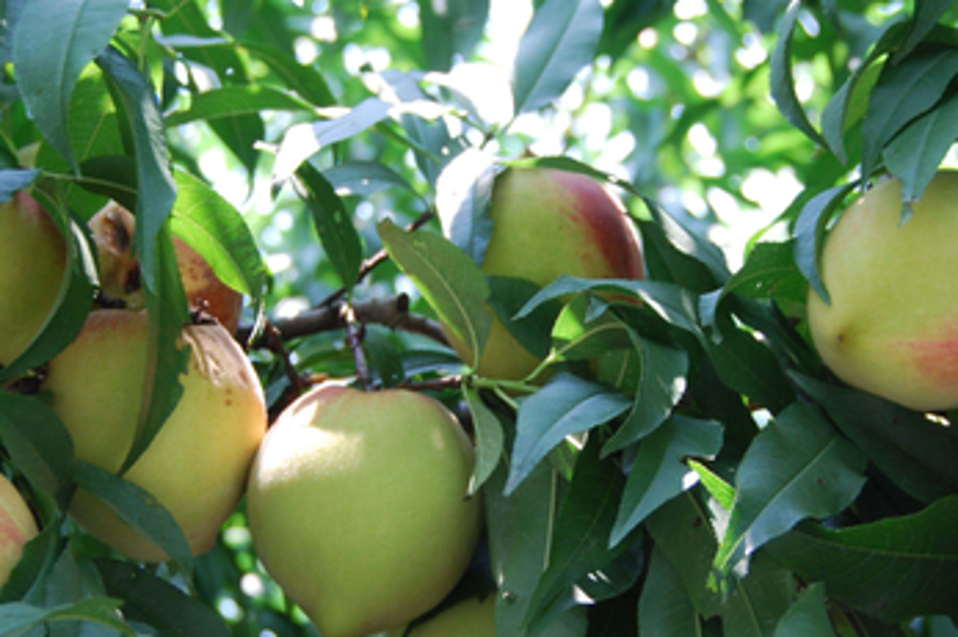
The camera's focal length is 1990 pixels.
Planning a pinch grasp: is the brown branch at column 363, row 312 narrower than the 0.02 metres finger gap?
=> yes
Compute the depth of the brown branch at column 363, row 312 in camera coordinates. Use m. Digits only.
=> 0.724
